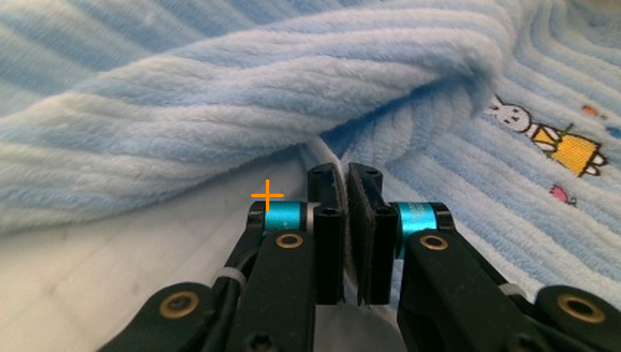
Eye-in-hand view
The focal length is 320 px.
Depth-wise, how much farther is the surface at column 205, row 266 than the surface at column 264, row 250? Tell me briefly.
About 25 millimetres.
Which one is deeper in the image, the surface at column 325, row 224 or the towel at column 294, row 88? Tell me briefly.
The more distant is the towel at column 294, row 88.
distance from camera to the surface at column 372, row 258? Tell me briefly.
The surface at column 372, row 258 sits about 78 millimetres away.
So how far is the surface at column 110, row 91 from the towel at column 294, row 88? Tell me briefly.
approx 55 millimetres
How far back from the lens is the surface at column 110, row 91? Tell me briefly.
It's roughly 94 millimetres from the lens.
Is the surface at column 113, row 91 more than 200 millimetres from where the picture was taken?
nope
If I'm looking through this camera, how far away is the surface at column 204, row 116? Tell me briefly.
The depth is 94 millimetres.
